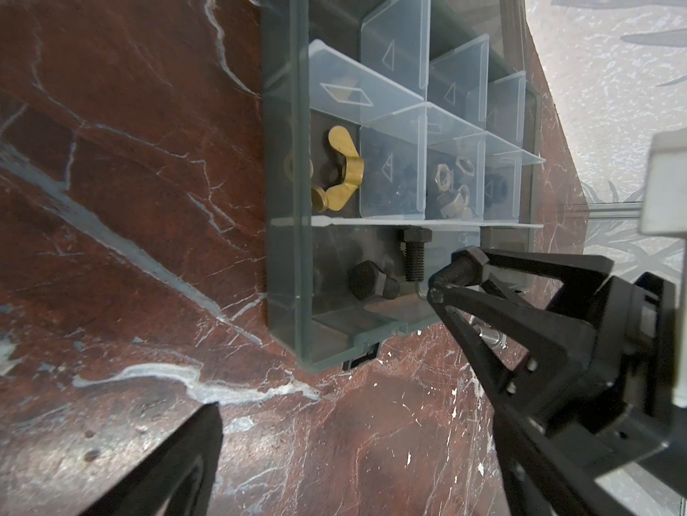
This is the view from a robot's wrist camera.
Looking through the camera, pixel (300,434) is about 193 millimetres away.
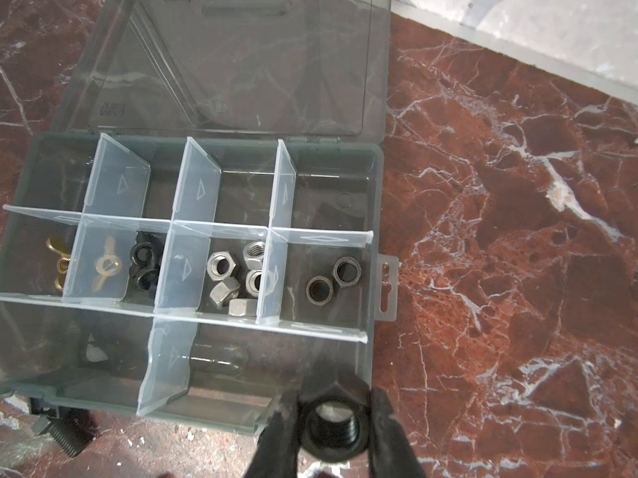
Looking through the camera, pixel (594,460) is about 192 millimetres away.
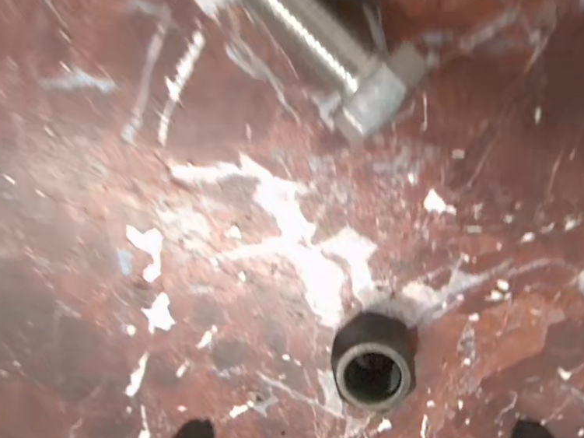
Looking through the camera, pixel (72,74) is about 155 millimetres away.
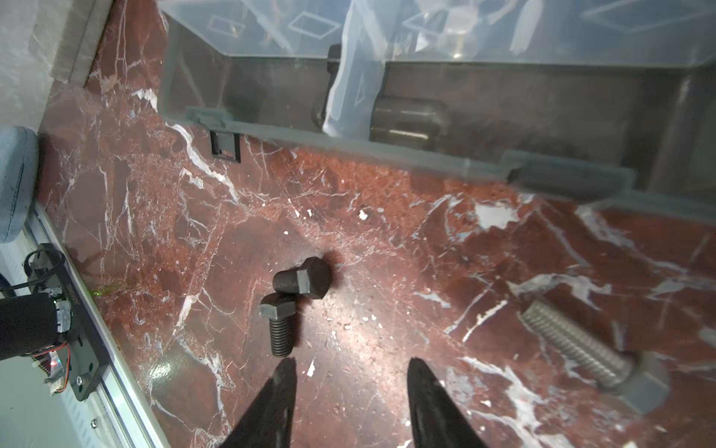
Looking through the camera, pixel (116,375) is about 286 millimetres away.
